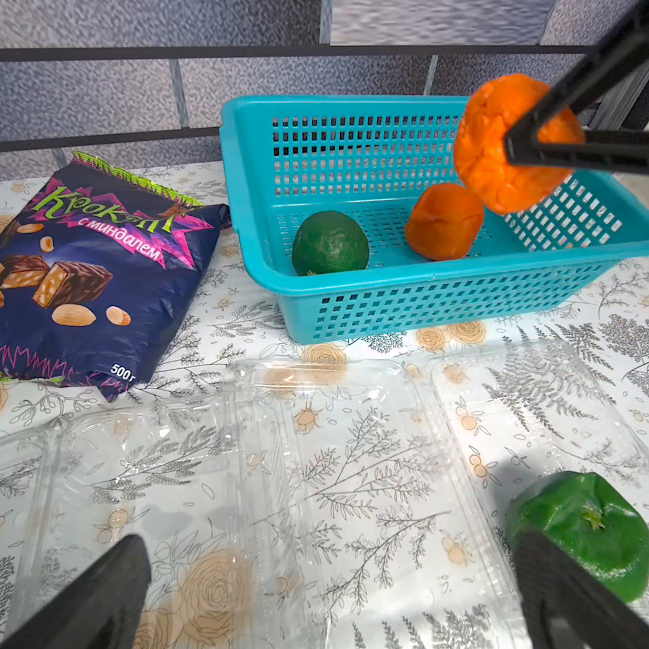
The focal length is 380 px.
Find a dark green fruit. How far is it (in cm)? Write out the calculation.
Pixel: (330, 242)
Edges: (293, 245), (367, 238)
Apparent size = √((367 - 293)² + (245 - 238)²) = 74 px
Actual size ≈ 6.5 cm
Distance from the camera = focal length · actual size / apparent size = 380 · 6.5 / 74 = 33.4 cm
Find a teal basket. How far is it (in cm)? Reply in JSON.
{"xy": [452, 303], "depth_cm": 32.2}
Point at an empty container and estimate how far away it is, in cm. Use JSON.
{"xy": [155, 460], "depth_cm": 26.4}
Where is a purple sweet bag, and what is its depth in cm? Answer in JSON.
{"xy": [63, 273], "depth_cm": 27.8}
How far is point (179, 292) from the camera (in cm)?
30.8
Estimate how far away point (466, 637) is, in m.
0.22
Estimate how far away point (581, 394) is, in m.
0.33
